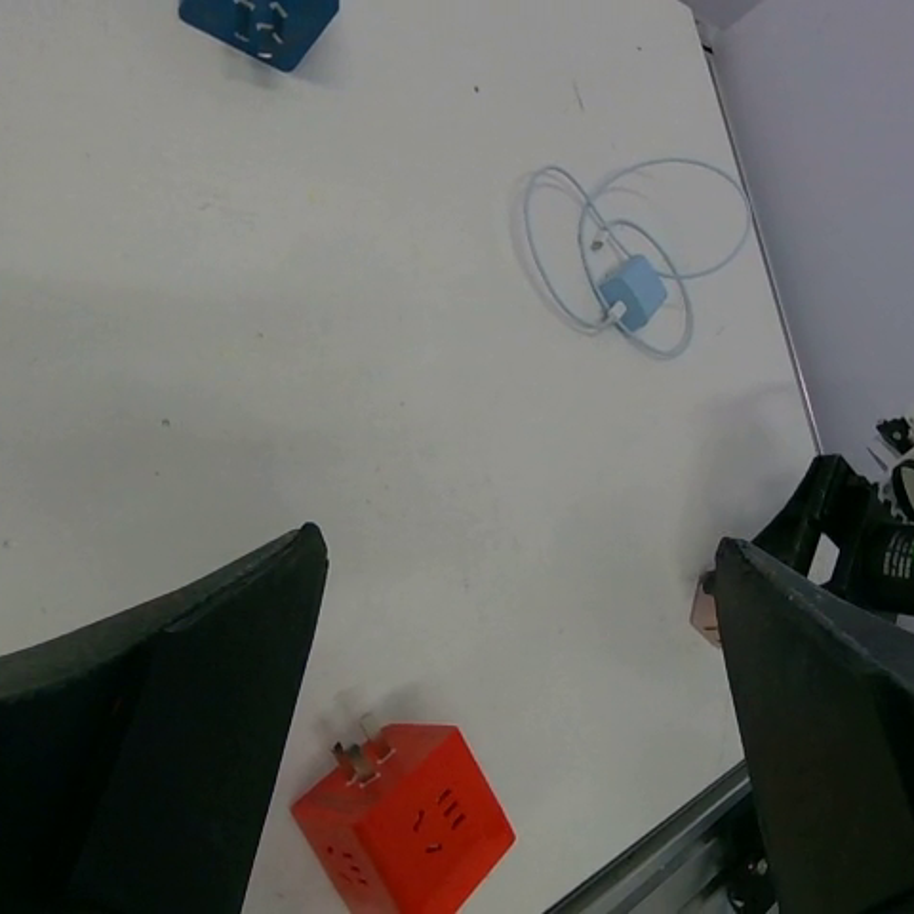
**Question:** Which direction, left or right, do you sweep the plug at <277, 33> to get it farther from the gripper, as the camera sees it?
**Answer:** left

**Question:** Does dragging the plug leftward take it away from the middle of the image?
**Answer:** yes

**Question:** Would shifting the gripper slightly leftward, as seen by the camera, bring it nearer to the orange-red plastic block at <404, 838>?
**Answer:** yes

